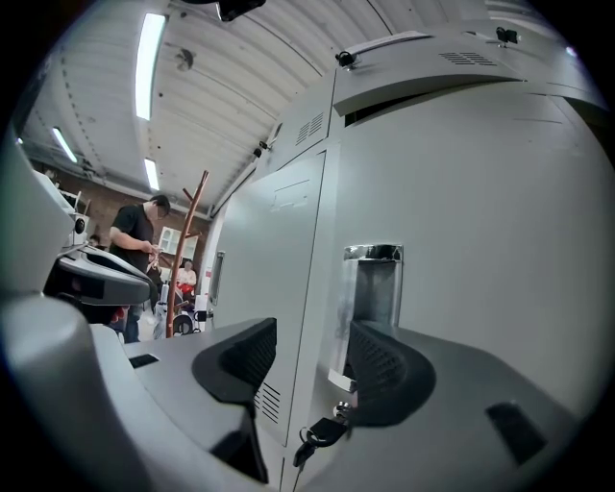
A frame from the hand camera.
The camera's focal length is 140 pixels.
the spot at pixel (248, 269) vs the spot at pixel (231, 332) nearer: the spot at pixel (231, 332)
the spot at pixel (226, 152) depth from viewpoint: 199.7 centimetres
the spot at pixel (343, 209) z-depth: 13.2 centimetres
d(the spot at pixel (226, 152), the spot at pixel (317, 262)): 282.0 centimetres
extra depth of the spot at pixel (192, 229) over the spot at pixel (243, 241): 329.0 centimetres
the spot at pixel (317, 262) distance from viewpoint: 14.0 centimetres
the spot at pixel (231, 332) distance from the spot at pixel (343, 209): 12.7 centimetres
